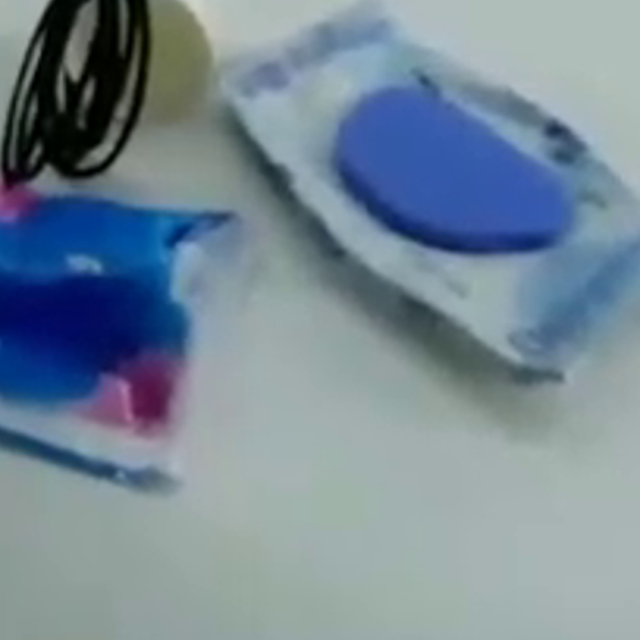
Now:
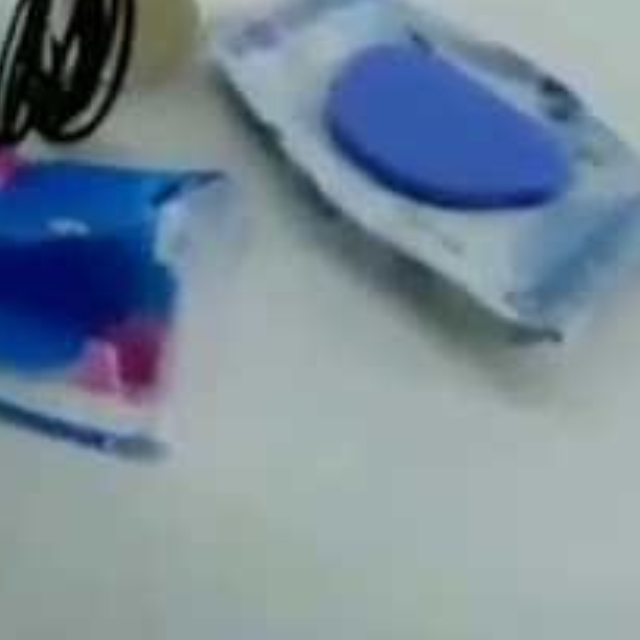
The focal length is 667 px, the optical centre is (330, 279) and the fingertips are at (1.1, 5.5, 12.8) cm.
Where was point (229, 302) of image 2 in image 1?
[240, 340]
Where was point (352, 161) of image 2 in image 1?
[361, 204]
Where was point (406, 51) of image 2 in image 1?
[414, 94]
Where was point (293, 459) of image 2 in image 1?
[301, 493]
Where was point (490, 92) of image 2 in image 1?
[496, 135]
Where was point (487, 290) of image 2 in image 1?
[491, 332]
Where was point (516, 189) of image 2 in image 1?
[519, 232]
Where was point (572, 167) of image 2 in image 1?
[575, 210]
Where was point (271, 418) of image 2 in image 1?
[280, 454]
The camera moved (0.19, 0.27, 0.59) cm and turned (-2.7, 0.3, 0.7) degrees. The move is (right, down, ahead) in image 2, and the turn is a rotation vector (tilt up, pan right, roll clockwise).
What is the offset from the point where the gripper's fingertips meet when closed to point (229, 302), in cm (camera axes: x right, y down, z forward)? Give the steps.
In image 1: (240, 340)
Lens distortion: small
Without the rotation = (240, 340) rotated by (2.7, -0.3, -0.7) degrees = (237, 310)
Disparity in x = 237 - 229 = 8 px, too small to triangulate
Depth by eye ≈ 21.8 cm
Right of the camera = (x - centre x) × depth / focal length = (229 - 330) × 21.8 / 667 = -3.3 cm
Down from the camera = (y - centre y) × depth / focal length = (302 - 279) × 21.8 / 667 = 0.8 cm
Offset = (right, down, depth) - fingertips = (-3.3, 0.8, 21.8) - (1.1, 5.5, 12.8) = (-4.4, -4.7, 9.0) cm
Between the fingers? no
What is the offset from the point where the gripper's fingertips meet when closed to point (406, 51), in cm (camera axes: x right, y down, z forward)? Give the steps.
In image 1: (414, 94)
Lens distortion: small
Without the rotation = (414, 94) rotated by (2.7, -0.3, -0.7) degrees = (409, 59)
Disparity in y = 59 - 51 = 8 px, too small to triangulate
Depth by eye ≈ 28.6 cm
Right of the camera ≈ 3.4 cm
Down from the camera ≈ -10.3 cm
Offset = (right, down, depth) - fingertips = (3.4, -10.3, 28.6) - (1.1, 5.5, 12.8) = (2.3, -15.8, 15.8) cm
Between the fingers? no
